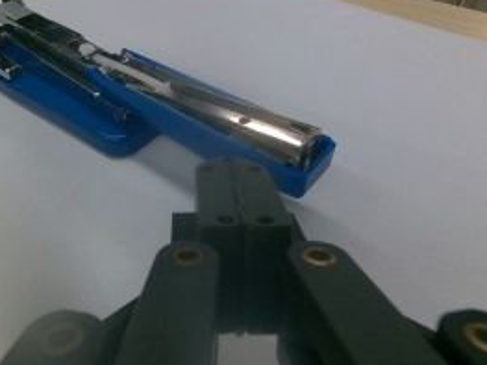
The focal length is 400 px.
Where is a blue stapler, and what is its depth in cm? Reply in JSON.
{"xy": [117, 99], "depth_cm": 18.2}
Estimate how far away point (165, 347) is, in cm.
4.9
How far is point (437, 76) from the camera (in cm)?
22.9
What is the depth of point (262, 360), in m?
0.123
